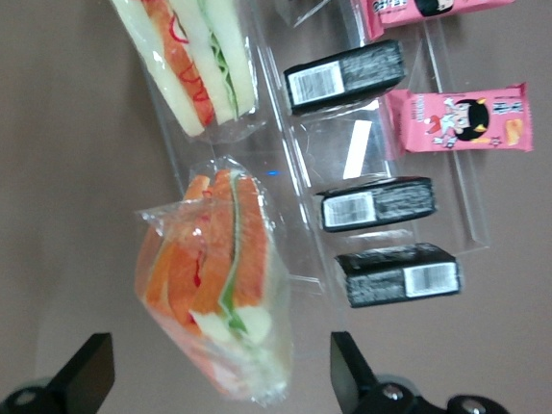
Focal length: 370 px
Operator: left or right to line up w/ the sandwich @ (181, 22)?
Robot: Left
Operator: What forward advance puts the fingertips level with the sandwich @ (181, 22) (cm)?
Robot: Approximately 4.0 centimetres
